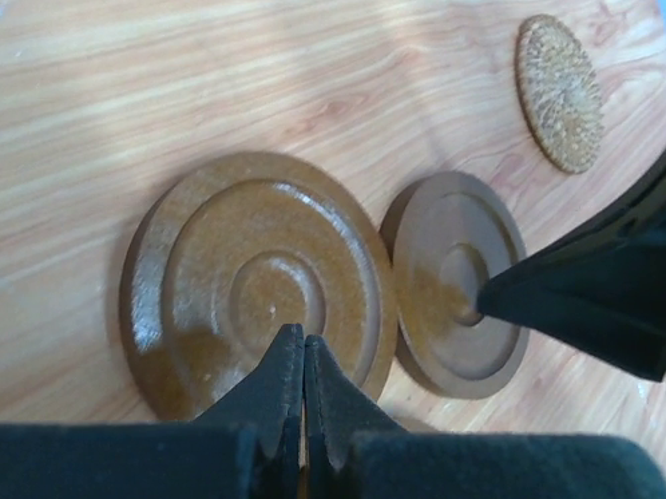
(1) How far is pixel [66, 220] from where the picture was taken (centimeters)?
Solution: 14.8 cm or so.
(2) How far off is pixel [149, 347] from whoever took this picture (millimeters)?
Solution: About 149 mm.
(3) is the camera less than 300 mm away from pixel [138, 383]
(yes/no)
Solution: yes
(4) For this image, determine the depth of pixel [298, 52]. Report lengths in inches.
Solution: Estimated at 8.6 in.
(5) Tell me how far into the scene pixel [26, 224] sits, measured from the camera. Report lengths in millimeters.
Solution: The depth is 141 mm.
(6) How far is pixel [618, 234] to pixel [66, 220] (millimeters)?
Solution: Around 189 mm.
